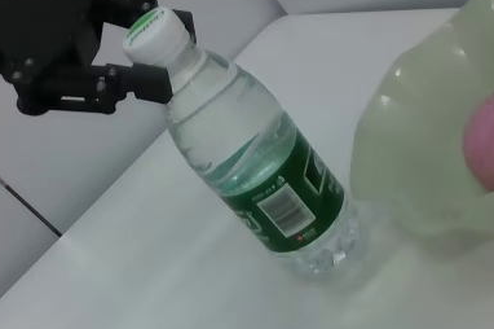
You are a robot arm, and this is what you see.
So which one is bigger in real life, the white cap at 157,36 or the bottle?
The bottle
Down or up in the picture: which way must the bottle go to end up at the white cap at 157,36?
Up
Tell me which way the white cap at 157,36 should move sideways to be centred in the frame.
Right
